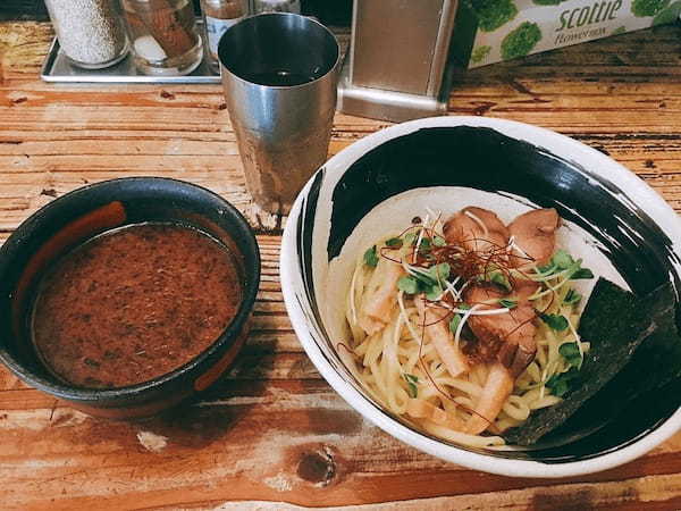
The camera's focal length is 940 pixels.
### Looking at this picture, how long is the dark dipping broth? Report lengths in mm. Return JSON.
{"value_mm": 121}

### Quick check: the metal cup wider than 110 millimetres? Return JSON.
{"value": false}

### which is nearer, the dark dipping broth or the metal tray
Return JSON.
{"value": "dark dipping broth"}

### Could you tell me how long the metal cup is in the real world? Report lengths in mm. Return JSON.
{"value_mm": 131}

